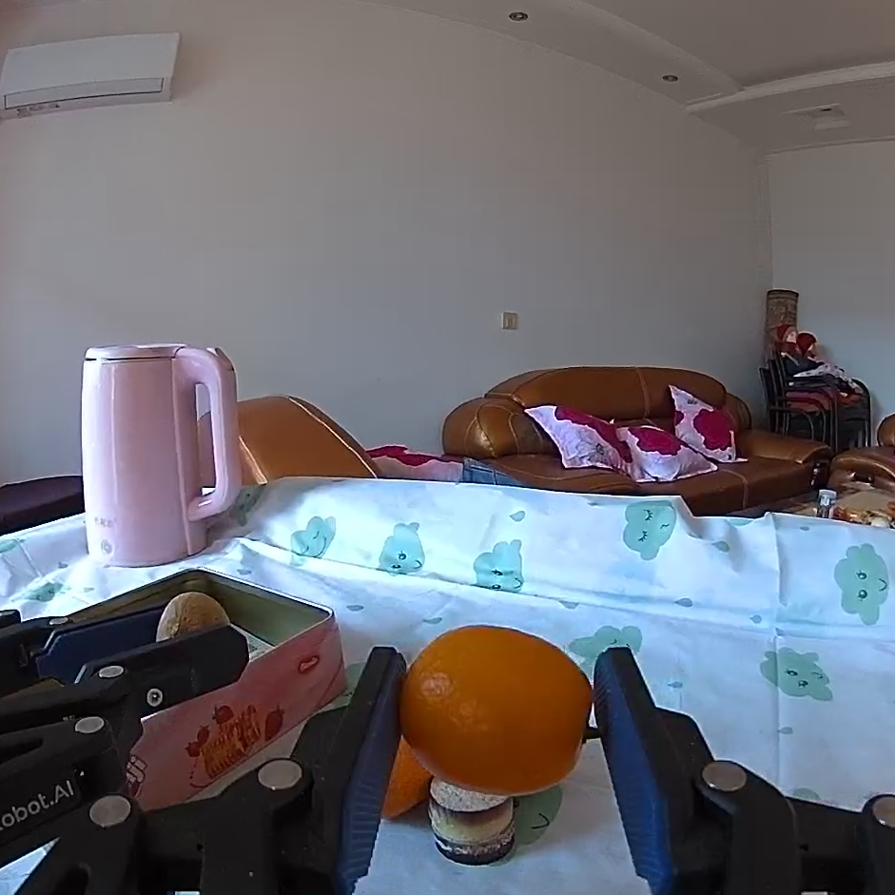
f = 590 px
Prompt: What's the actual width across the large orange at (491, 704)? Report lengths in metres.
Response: 0.035 metres

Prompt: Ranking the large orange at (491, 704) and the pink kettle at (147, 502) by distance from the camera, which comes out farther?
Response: The pink kettle

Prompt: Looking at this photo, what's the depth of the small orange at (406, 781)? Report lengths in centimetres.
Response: 20.9 centimetres

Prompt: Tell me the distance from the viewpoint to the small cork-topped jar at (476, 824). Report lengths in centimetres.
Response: 19.5 centimetres

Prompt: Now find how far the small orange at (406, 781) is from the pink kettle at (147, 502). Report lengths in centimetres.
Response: 43.6 centimetres

